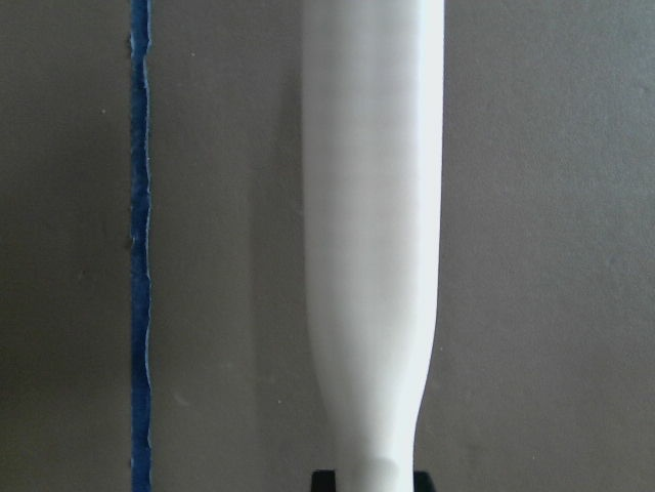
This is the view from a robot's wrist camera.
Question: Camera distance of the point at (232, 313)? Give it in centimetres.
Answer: The camera is 23.2cm from the point at (232, 313).

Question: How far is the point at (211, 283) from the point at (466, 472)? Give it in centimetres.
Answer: ~15.8cm

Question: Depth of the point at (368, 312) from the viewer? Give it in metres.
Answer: Somewhere near 0.122m.

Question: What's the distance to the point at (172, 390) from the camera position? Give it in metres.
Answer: 0.235m or so.

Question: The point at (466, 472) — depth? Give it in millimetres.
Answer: Maybe 237mm.

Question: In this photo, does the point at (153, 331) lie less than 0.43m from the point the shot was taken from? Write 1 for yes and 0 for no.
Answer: 1

